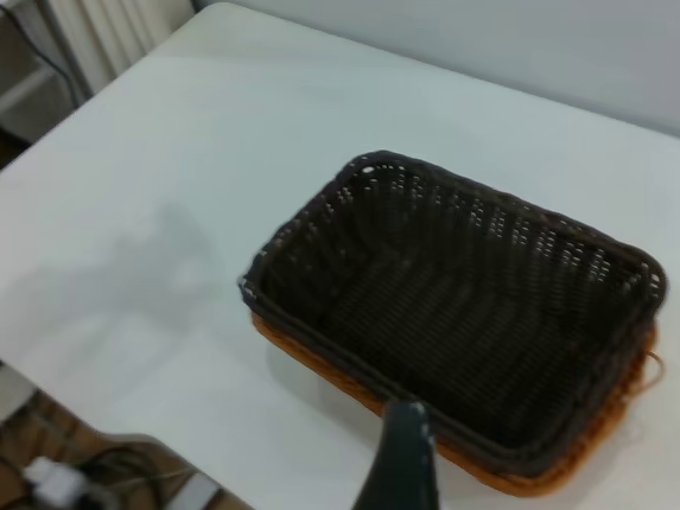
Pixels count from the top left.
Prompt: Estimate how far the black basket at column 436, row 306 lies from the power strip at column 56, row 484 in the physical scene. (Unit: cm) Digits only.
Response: 107.3

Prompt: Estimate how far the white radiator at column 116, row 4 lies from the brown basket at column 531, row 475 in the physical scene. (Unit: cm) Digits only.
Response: 99.7

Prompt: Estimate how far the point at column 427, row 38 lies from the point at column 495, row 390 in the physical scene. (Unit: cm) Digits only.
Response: 53.6

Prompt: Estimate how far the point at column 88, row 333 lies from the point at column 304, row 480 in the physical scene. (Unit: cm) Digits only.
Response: 29.2

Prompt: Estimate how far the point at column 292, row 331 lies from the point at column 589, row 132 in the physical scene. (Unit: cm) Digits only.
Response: 45.9

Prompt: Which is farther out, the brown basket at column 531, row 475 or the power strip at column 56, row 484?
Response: power strip

